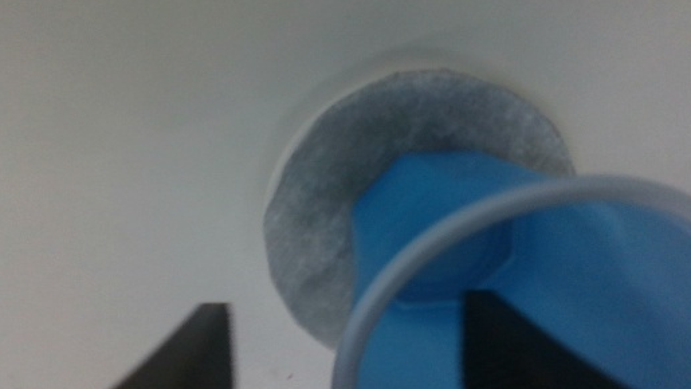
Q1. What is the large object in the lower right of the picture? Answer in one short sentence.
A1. It is a blue cup with a pale rim.

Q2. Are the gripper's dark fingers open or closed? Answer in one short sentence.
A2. The gripper is open, with its fingers apart.

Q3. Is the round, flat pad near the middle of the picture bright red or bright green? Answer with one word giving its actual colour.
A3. Grey

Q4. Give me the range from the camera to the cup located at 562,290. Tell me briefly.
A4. I'd estimate 17.9 cm.

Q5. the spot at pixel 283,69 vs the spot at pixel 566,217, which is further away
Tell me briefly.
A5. The spot at pixel 566,217 is further.

